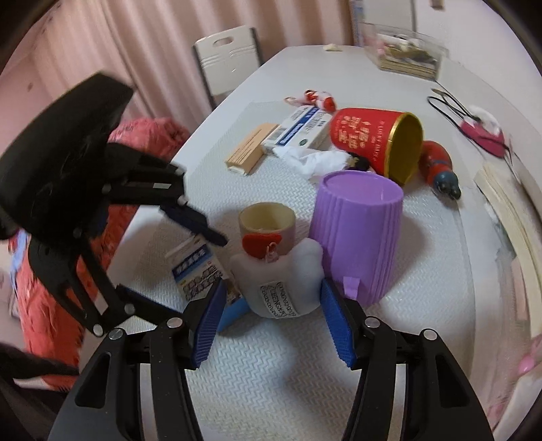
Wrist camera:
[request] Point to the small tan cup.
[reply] (268,221)
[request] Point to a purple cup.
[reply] (359,234)
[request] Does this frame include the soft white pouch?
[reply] Yes.
